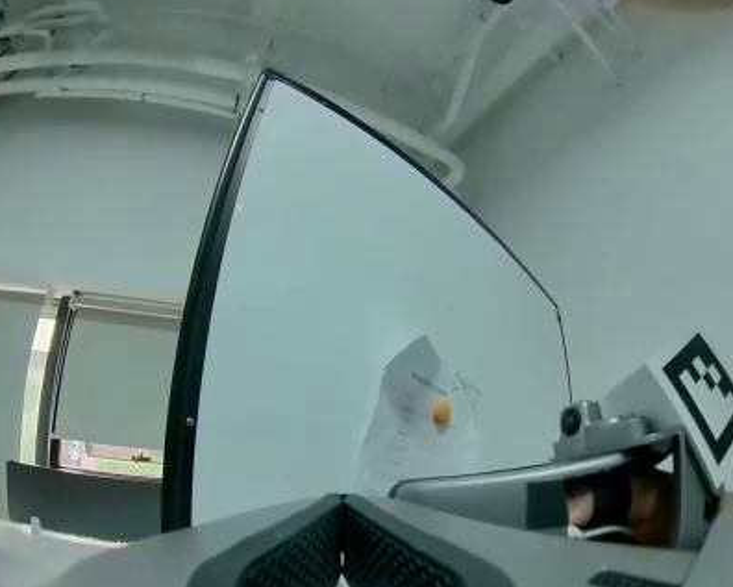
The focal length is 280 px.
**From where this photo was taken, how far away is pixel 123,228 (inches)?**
40.9 inches

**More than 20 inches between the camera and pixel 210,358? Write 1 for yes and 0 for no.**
0

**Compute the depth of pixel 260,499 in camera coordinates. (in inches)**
6.2 inches

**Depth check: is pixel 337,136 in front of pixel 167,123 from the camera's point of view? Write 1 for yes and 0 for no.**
1

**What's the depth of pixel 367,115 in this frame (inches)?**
56.0 inches

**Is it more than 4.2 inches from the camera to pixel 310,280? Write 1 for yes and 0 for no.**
1

